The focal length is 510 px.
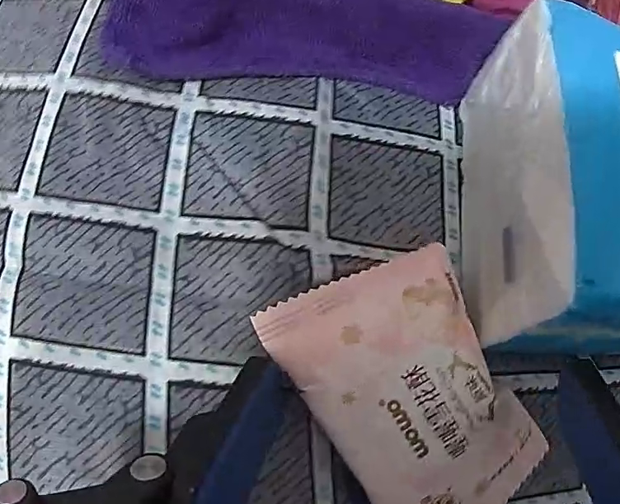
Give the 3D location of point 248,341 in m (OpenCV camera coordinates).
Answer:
(-0.016, 0.023, 0.127)

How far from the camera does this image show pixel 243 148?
144mm

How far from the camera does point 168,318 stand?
0.409 ft

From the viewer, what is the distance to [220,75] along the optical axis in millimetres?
149

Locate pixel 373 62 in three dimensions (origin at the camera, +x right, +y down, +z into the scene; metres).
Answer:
(0.018, -0.059, 0.149)

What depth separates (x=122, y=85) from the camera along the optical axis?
0.14m

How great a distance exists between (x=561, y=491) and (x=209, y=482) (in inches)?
4.35

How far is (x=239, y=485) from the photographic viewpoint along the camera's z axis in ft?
0.29

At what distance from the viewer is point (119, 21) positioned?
13.8 cm

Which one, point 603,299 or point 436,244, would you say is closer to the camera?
point 603,299

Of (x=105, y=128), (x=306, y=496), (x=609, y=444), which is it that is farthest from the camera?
(x=105, y=128)

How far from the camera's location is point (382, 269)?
0.13 meters

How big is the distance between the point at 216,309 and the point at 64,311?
0.04 m

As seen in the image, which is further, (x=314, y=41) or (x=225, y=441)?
(x=314, y=41)

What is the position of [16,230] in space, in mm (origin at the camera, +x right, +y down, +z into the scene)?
(-81, -5, 122)

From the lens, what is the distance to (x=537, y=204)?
0.11m

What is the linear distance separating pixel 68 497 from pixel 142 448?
0.119 feet

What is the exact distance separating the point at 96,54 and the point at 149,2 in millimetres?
25

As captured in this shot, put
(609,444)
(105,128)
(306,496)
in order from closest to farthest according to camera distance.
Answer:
(609,444), (306,496), (105,128)

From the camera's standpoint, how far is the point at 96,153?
13.4 cm

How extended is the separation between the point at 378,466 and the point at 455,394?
0.086 ft

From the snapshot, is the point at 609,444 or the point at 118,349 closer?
the point at 609,444
